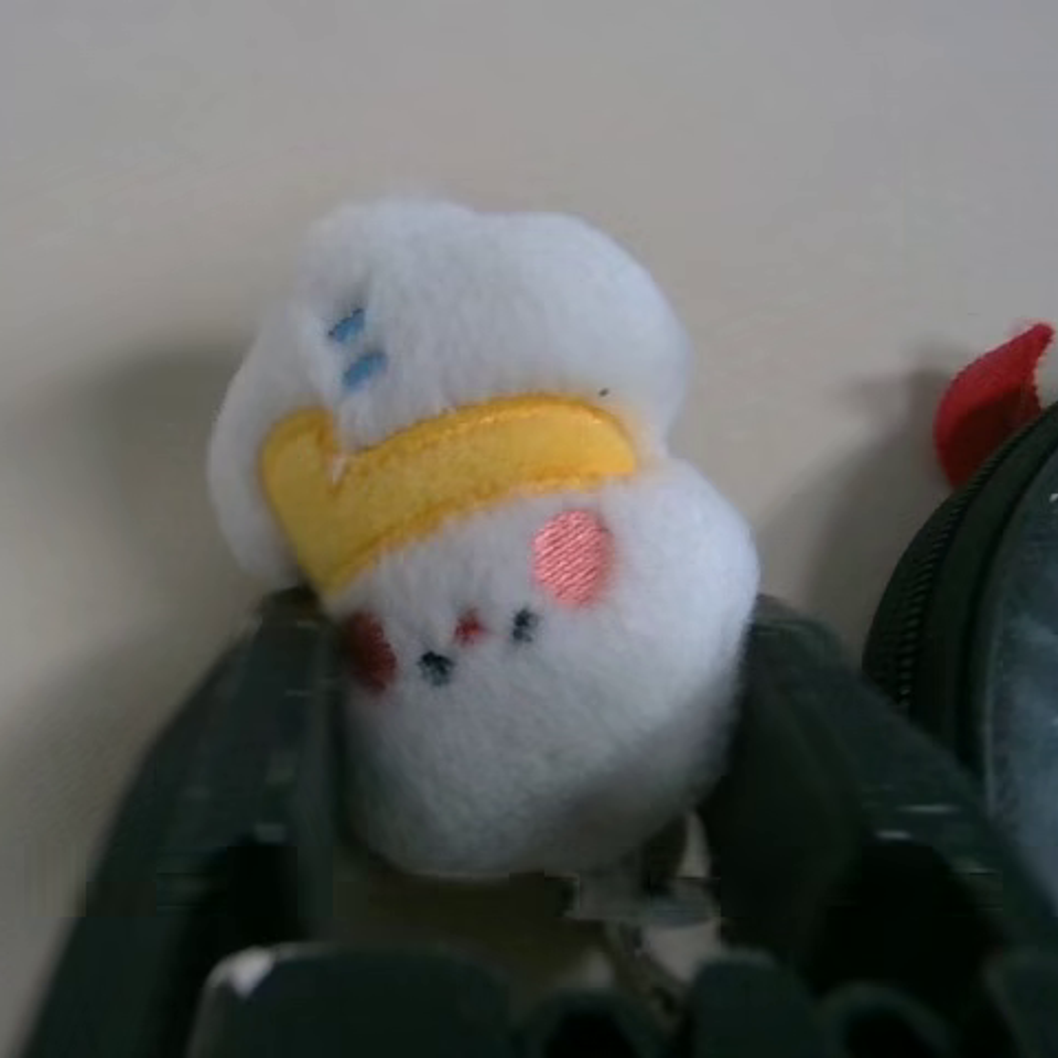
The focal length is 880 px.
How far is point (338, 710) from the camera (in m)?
0.082
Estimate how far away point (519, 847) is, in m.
0.080
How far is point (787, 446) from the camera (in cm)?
13.4
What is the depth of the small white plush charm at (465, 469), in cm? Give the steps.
Real size ~ 6.9 cm
Endpoints: (378, 203), (596, 867)
Apparent size = sqrt((596 - 378)**2 + (867 - 203)**2) = 699 px
Depth = focal length * real size / apparent size = 880 * 6.9 / 699 = 8.7 cm
